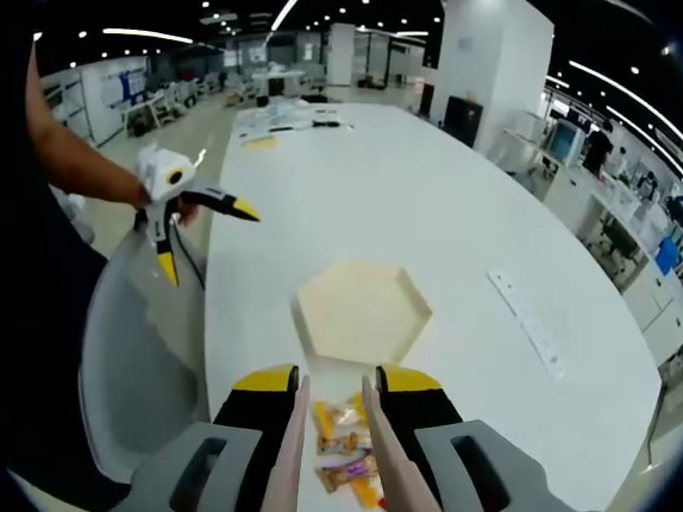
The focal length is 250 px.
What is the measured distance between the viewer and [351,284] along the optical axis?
45.5cm

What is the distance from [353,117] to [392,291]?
1269mm

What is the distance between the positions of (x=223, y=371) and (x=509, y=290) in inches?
22.96

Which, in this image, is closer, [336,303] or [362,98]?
[336,303]

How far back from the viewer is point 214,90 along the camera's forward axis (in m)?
4.73

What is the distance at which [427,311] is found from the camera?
395 mm

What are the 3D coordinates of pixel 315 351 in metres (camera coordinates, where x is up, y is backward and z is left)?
(-0.134, -0.336, 0.036)

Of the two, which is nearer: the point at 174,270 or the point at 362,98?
the point at 174,270

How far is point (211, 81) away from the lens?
4.54 metres

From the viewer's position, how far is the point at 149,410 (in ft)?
0.69

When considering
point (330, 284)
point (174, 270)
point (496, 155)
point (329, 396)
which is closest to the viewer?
point (174, 270)

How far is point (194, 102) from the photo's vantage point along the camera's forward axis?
4701mm

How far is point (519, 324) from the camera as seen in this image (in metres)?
0.41

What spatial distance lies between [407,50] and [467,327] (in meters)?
6.46

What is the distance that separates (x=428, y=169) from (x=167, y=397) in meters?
0.99

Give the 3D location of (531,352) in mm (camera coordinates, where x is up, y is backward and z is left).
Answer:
(-187, -362, -370)

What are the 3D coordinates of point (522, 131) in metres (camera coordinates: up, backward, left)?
(1.297, -1.875, -1.886)

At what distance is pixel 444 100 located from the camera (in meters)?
2.65

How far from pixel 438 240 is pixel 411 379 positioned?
53.1cm

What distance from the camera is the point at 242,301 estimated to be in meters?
0.42

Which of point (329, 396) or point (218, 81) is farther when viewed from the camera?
point (218, 81)

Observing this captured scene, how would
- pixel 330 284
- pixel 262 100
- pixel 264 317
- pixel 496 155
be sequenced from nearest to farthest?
pixel 264 317 < pixel 330 284 < pixel 496 155 < pixel 262 100

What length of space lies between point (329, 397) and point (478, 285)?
376mm
